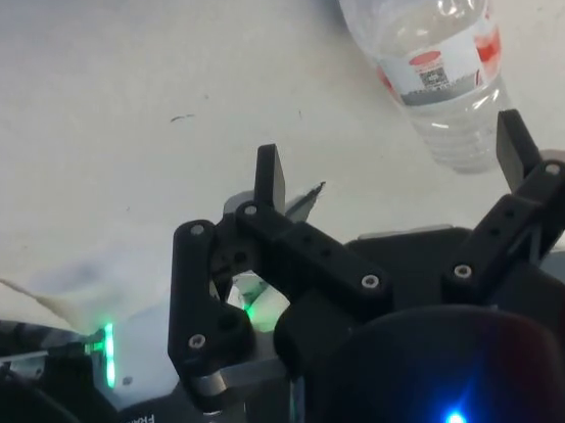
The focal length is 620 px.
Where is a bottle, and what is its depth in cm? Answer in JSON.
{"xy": [422, 21], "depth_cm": 26.0}
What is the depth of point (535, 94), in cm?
44.9
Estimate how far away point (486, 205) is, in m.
0.629
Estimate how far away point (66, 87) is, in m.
0.342
